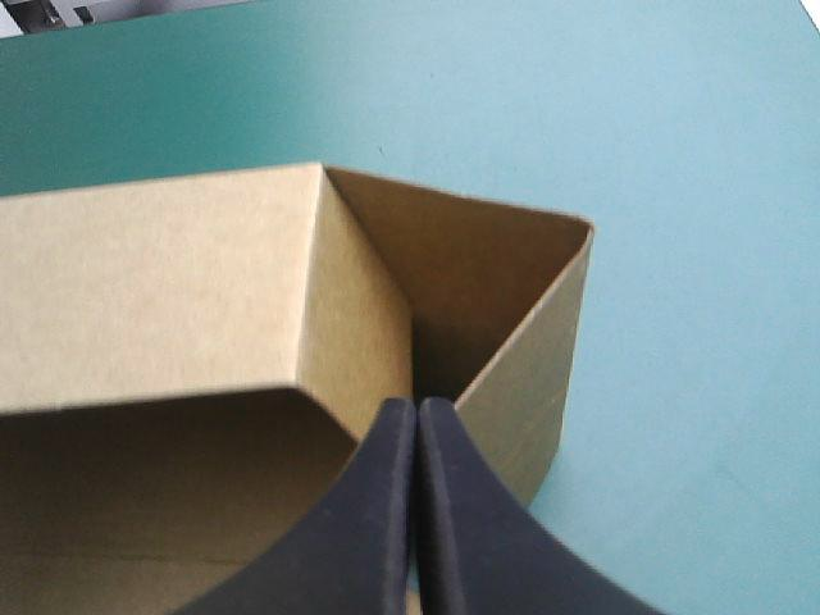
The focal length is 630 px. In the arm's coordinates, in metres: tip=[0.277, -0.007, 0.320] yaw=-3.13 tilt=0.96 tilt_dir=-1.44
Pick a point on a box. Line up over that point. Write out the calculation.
Box: pixel (209, 332)
Spot straight below the gripper: (480, 604)
Offset right in the picture ≈ -0.072 m
Offset up in the picture ≈ 0.055 m
Picture right, in the arm's axes = (cos(yaw), sin(yaw)) = (cos(-3.13), sin(-3.13)) = (-1.000, -0.012)
Picture up, in the arm's axes = (-sin(yaw), cos(yaw)) = (0.012, -1.000)
Move = offset right * picture right + offset up * picture up = -0.072 * (-1.000, -0.012) + 0.055 * (0.012, -1.000) = (0.073, -0.054) m
Target = tip + move = (0.277, -0.007) + (0.073, -0.054) = (0.350, -0.061) m
Distance to move = sqrt(0.073^2 + (-0.054)^2) = 0.091 m
Lined up before the move (within 0.02 m)? 0.091 >= 0.02, so no
